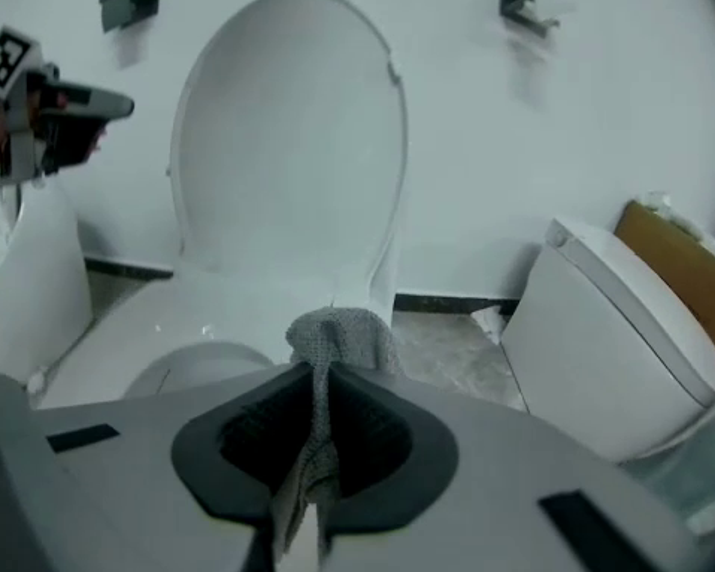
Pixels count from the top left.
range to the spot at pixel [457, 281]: 86.7 cm
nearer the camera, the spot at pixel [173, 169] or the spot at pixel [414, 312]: The spot at pixel [173, 169]
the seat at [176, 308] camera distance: 24.7 cm
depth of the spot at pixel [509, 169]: 61.5 cm
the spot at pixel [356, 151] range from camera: 27.2 cm
